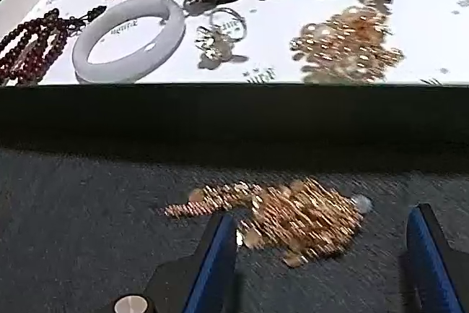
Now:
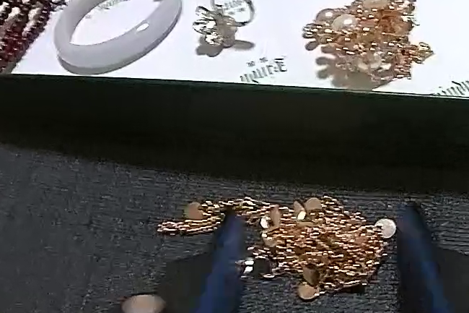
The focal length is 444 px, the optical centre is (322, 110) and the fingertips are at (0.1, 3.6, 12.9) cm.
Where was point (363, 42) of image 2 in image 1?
[340, 49]
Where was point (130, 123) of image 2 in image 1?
[141, 126]
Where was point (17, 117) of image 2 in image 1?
[39, 127]
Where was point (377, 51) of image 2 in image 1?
[353, 57]
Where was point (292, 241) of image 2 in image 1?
[278, 214]
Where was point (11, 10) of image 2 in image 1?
[30, 36]
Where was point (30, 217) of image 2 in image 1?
[51, 214]
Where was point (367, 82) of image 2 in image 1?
[345, 83]
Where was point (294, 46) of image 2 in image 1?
[283, 58]
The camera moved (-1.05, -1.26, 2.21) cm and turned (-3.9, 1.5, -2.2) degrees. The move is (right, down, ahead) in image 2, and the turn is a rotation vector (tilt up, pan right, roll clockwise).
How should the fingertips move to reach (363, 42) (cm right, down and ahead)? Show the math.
Same point in image 1: (340, 49)
Lens distortion: small
Corrected for the turn = (340, 49) rotated by (3.9, -1.5, 2.2) degrees = (331, 18)
Shift in x = 331 - 363 = -32 px
Pixels from centre = 331 - 322 = 9 px
Depth = (focal length * move right - pixels from centre * move ahead) / shift = (444 * (-1.05) - 9 * 2.21) / (-32) = (-466.2 - 19.89) / (-32) = -486.09 / (-32) = 15.2 cm
Right of the camera = (x - centre x) * depth / focal length = (363 - 322) * 15.2 / 444 = 1.4 cm
Down from the camera = (y - centre y) * depth / focal length = (42 - 110) * 15.2 / 444 = -2.3 cm
From the fingertips = (right, down, depth) - fingertips = (1.4, -2.3, 15.2) - (0.1, 3.6, 12.9) = (1.3, -5.9, 2.3) cm
If I closed now, would that point be between the fingertips? no
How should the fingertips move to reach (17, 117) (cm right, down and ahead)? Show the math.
Same point in image 1: (39, 127)
Lens distortion: large, but it mostly cancels out here
Corrected for the turn = (39, 127) rotated by (3.9, -1.5, 2.2) degrees = (22, 86)
Shift in y = 86 - 117 = -31 px
Pixels from centre = 86 - 110 = -24 px
Depth = (focal length * move down - pixels from centre * move ahead) / shift = (444 * (-1.26) - (-24) * 2.21) / (-31) = (-559.44 - (-53.04)) / (-31) = -506.4 / (-31) = 16.3 cm
Right of the camera: about -13.5 cm
Down from the camera: about 0.3 cm
From the fingertips = (right, down, depth) - fingertips = (-13.5, 0.3, 16.3) - (0.1, 3.6, 12.9) = (-13.6, -3.3, 3.4) cm
If I closed now, would that point be between the fingertips? no
